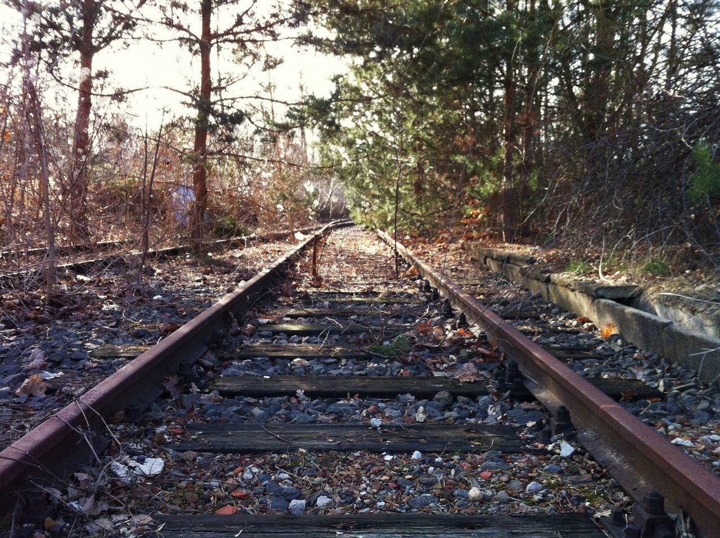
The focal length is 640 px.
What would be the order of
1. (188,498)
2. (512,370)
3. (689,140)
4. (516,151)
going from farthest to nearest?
(516,151) > (689,140) > (512,370) > (188,498)

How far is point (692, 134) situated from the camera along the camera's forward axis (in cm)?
540

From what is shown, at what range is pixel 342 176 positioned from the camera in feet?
47.3

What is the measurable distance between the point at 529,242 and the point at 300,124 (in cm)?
492

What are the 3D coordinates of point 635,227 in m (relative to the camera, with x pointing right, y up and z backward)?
(2.65, 0.40, -6.14)

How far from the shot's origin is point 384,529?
7.22 feet

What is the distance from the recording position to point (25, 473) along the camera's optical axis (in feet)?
7.36

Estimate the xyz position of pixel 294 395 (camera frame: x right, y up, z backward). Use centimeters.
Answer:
(-38, -74, -372)

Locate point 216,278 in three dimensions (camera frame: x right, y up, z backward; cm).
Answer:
(-192, -12, -853)

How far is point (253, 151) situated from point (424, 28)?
4077 mm

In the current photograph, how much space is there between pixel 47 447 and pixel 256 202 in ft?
38.4

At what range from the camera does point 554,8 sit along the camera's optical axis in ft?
29.8

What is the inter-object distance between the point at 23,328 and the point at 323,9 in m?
10.4

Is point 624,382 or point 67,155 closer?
point 624,382

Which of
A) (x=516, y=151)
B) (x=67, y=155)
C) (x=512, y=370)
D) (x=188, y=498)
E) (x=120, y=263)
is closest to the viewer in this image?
(x=188, y=498)

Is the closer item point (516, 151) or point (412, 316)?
point (412, 316)

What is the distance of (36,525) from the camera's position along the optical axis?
2.12 m

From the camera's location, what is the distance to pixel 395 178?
14.6 metres

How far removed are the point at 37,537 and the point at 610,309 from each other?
457cm

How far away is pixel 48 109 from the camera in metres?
6.54

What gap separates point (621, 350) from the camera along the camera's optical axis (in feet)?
15.4

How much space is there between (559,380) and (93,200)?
729cm

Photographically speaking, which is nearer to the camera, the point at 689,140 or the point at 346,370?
the point at 346,370
